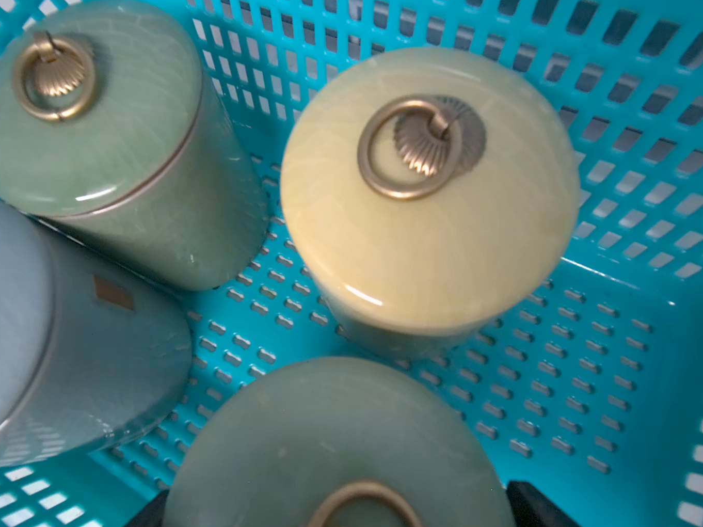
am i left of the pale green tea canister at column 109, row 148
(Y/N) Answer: N
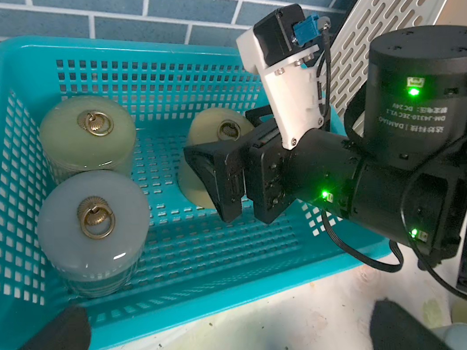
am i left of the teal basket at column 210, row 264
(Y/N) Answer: N
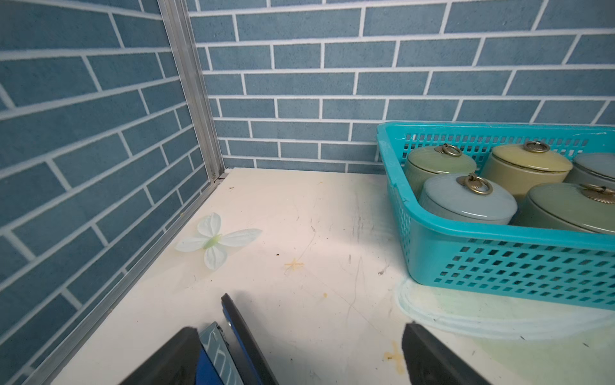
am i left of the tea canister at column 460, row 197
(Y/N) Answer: Y
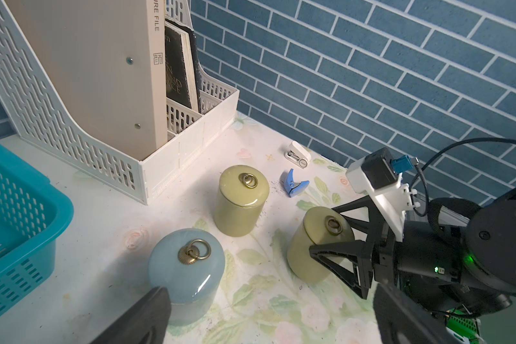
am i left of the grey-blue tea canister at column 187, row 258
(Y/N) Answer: N
